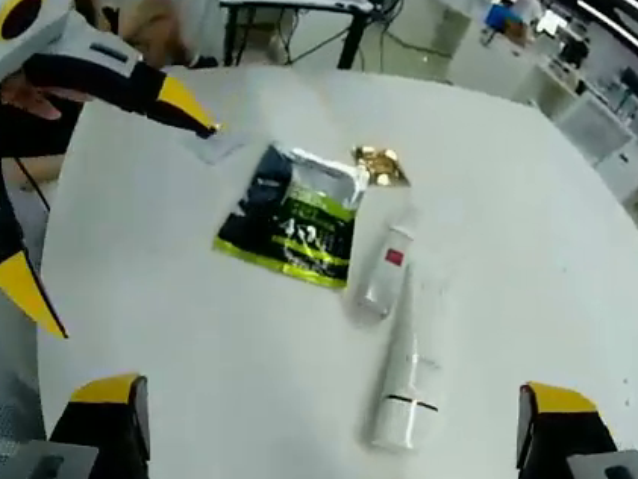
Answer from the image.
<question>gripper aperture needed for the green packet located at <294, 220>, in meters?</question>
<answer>Roughly 0.113 meters</answer>
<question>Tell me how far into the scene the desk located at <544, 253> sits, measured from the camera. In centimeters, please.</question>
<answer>Roughly 38.5 centimeters</answer>
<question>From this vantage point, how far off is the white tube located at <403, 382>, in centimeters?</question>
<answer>Roughly 20.5 centimeters</answer>
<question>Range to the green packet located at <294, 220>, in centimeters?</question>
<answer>Roughly 29.5 centimeters</answer>
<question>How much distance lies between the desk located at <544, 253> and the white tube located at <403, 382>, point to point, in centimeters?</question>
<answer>Roughly 31.6 centimeters</answer>
